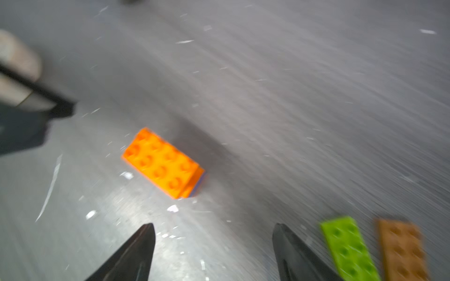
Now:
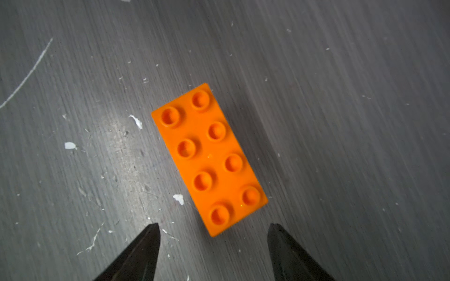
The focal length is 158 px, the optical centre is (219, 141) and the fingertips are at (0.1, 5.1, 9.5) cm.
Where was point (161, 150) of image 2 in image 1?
[149, 184]
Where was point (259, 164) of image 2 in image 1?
[214, 156]
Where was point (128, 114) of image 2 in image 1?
[120, 174]
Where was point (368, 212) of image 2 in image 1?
[301, 145]
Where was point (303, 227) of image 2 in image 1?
[262, 179]
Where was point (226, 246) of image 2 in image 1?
[217, 222]
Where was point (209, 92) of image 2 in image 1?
[147, 130]
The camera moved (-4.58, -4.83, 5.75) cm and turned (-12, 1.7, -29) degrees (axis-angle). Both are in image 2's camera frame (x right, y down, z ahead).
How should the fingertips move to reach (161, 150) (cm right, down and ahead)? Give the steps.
In image 1: (149, 184)
Lens distortion: small
Without the rotation = (149, 184) rotated by (12, -1.7, 29) degrees = (140, 111)
Shift in y = 111 - 150 = -39 px
Pixels from centre = 111 - 141 = -30 px
Depth = (focal length * move down - pixels from centre * move ahead) / shift = (158 * (-4.83) - (-30) * 5.75) / (-39) = (-763.14 - (-172.5)) / (-39) = -590.64 / (-39) = 15.1 cm
Right of the camera = (x - centre x) * depth / focal length = (161 - 219) * 15.1 / 158 = -5.5 cm
Down from the camera = (y - centre y) * depth / focal length = (150 - 141) * 15.1 / 158 = 0.9 cm
From the fingertips = (right, down, depth) - fingertips = (-5.5, 0.9, 15.1) - (0.1, 5.1, 9.5) = (-5.6, -4.2, 5.6) cm
Would the fingertips close on that exact spot? no
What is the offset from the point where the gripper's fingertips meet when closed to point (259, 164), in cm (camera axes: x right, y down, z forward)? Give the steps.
In image 1: (214, 156)
Lens distortion: small
Without the rotation = (214, 156) rotated by (12, -1.7, 29) degrees = (211, 119)
Shift in x = 211 - 259 = -48 px
Pixels from centre = 211 - 219 = -8 px
Depth = (focal length * move right - pixels from centre * move ahead) / shift = (158 * (-4.58) - (-8) * 5.75) / (-48) = (-723.64 - (-46)) / (-48) = -677.64 / (-48) = 14.1 cm
Right of the camera: about 3.5 cm
Down from the camera: about 1.9 cm
From the fingertips = (right, down, depth) - fingertips = (3.5, 1.9, 14.1) - (0.1, 5.1, 9.5) = (3.4, -3.2, 4.6) cm
Would the fingertips close on that exact spot? no
